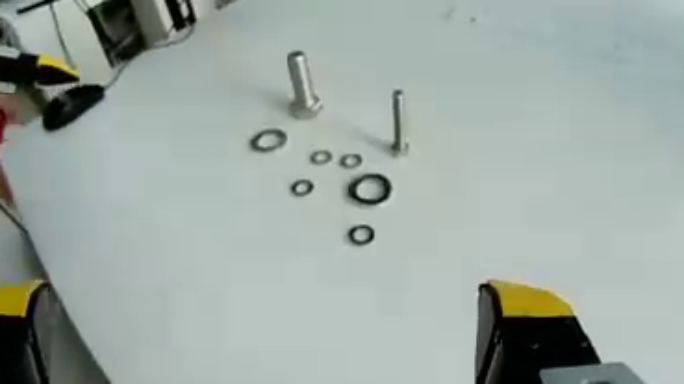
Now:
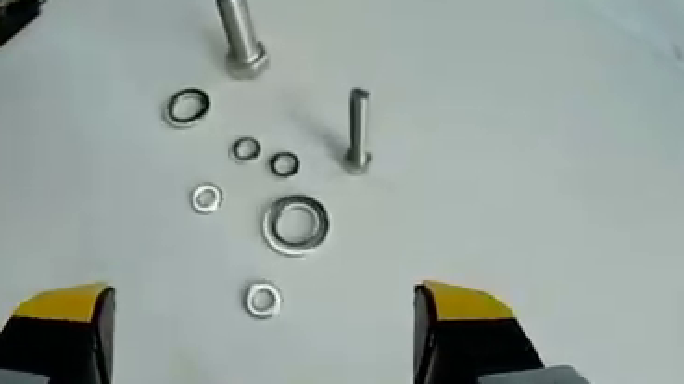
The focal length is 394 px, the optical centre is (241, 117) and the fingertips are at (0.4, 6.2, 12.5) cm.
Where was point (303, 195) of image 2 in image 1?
[369, 174]
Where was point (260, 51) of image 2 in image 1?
[316, 98]
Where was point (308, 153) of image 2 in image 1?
[366, 151]
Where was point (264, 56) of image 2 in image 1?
[319, 102]
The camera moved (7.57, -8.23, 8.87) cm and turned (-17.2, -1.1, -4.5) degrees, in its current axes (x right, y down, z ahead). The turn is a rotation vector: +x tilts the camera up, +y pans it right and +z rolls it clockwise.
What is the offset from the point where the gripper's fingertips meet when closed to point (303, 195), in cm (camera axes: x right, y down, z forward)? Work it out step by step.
In image 1: (369, 174)
Lens distortion: small
With the camera's turn undone = (369, 174) rotated by (17.2, 1.1, 4.5) degrees = (377, 65)
Parallax in y = 65 - 195 = -130 px
Pixels from centre = 65 - 117 = -52 px
Depth = (focal length * move down - pixels from centre * move ahead) / parallax = (394 * (-8.23) - (-52) * 8.87) / (-130) = (-3242.62 - (-461.24)) / (-130) = -2781.38 / (-130) = 21.4 cm
Right of the camera = (x - centre x) * depth / focal length = (303 - 241) * 21.4 / 394 = 3.4 cm
Down from the camera = (y - centre y) * depth / focal length = (195 - 117) * 21.4 / 394 = 4.2 cm
Offset = (right, down, depth) - fingertips = (3.4, 4.2, 21.4) - (0.4, 6.2, 12.5) = (3.0, -2.0, 8.9) cm
Between the fingers? no
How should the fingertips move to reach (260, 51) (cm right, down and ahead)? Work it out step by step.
In image 1: (316, 98)
Lens distortion: small
With the camera's turn undone = (316, 98) rotated by (17.2, 1.1, 4.5) degrees = (335, -19)
Parallax in x = 335 - 260 = 75 px
Pixels from centre = 335 - 241 = 94 px
Depth = (focal length * move right - pixels from centre * move ahead) / parallax = (394 * 7.57 - 94 * 8.87) / 75 = (2982.58 - 833.78) / 75 = 2148.8 / 75 = 28.7 cm
Right of the camera = (x - centre x) * depth / focal length = (260 - 241) * 28.7 / 394 = 1.4 cm
Down from the camera = (y - centre y) * depth / focal length = (51 - 117) * 28.7 / 394 = -4.8 cm
Offset = (right, down, depth) - fingertips = (1.4, -4.8, 28.7) - (0.4, 6.2, 12.5) = (1.0, -11.0, 16.2) cm
Between the fingers? no
